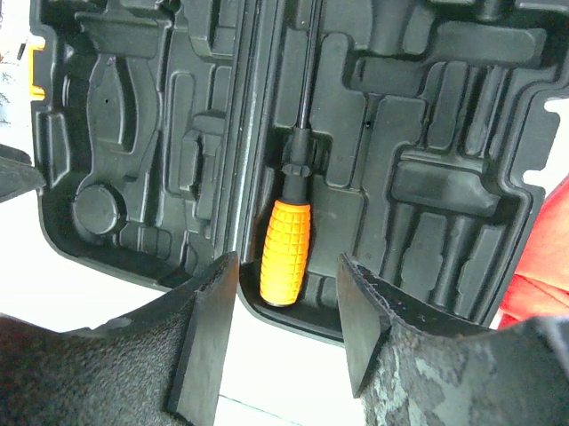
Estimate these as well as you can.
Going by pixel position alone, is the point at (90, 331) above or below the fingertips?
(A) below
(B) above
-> A
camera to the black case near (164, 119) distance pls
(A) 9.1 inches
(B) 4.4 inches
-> A
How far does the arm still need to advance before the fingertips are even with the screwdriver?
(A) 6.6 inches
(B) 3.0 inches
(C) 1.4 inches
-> C
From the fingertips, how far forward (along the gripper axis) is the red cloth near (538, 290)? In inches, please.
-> 0.2 inches.
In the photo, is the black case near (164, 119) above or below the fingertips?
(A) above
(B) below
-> A
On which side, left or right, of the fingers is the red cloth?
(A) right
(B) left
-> A
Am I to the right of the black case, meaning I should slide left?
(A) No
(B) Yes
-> B
